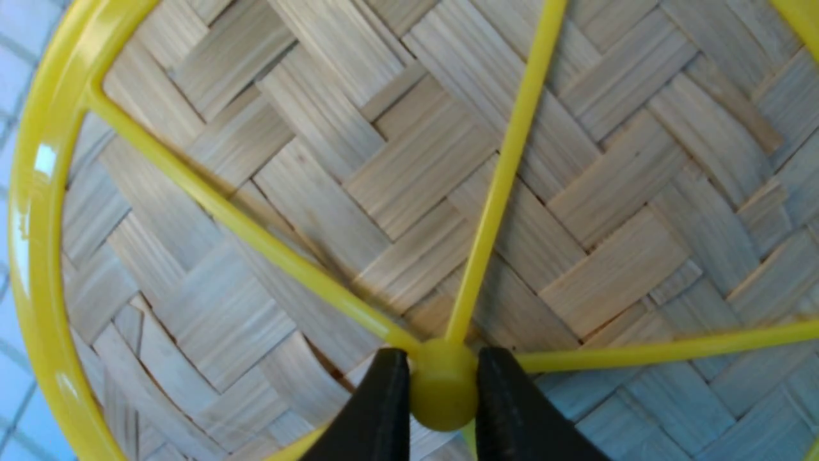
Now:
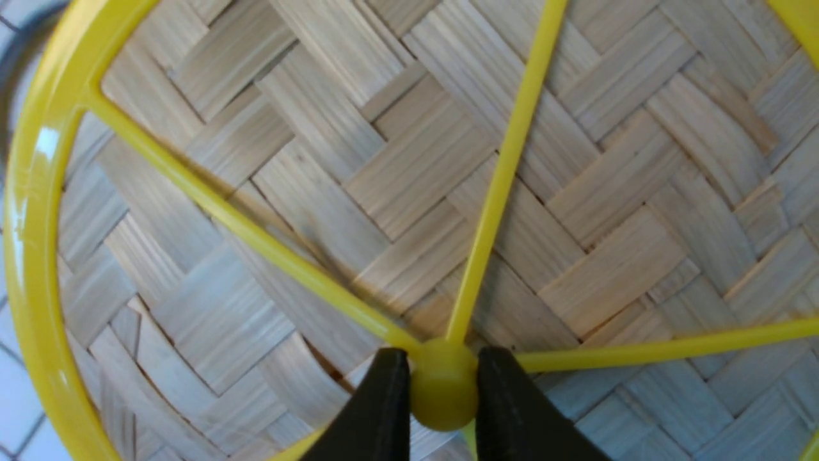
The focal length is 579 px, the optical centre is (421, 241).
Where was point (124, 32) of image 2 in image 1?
moved
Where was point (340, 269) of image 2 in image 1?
moved
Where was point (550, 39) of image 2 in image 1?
moved
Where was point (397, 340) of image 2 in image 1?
moved
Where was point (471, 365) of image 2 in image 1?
on the gripper
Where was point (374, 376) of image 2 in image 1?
on the gripper
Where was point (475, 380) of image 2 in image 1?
on the gripper
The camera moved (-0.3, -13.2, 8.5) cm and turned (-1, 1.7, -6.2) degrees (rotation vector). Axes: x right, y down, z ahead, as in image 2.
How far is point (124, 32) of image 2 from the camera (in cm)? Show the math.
In image 1: it moved, so can't triangulate
Depth: about 12.5 cm
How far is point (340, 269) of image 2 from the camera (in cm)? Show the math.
In image 1: it moved, so can't triangulate
Depth: about 12.8 cm
